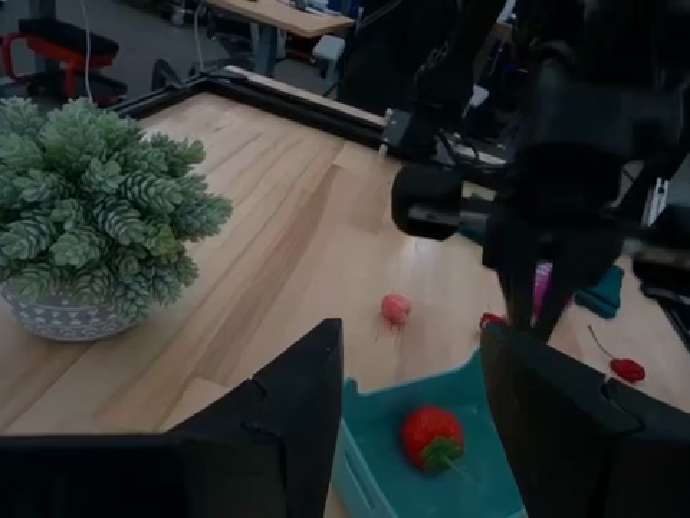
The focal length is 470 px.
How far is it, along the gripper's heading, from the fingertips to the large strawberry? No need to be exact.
~14 centimetres

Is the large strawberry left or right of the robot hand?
right

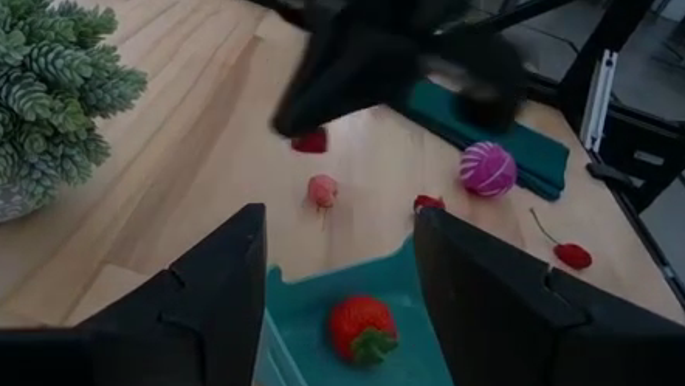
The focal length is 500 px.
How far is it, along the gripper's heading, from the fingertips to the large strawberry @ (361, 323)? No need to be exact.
~14 centimetres

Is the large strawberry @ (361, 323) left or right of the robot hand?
right

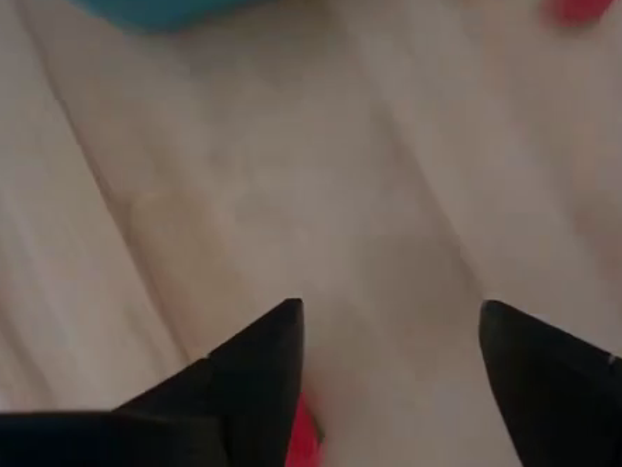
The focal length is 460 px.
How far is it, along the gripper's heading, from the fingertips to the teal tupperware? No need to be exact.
~12 centimetres

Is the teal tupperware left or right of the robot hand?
left

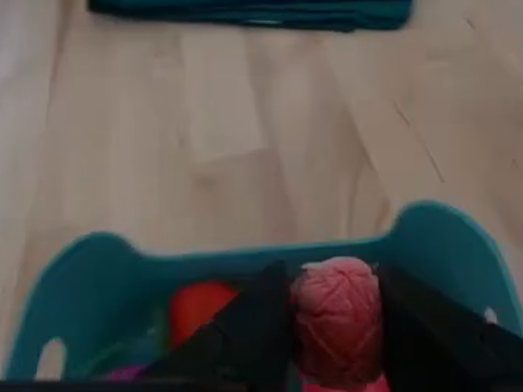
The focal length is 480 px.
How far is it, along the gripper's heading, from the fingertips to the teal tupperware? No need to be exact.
~6 centimetres

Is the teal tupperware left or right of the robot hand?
left

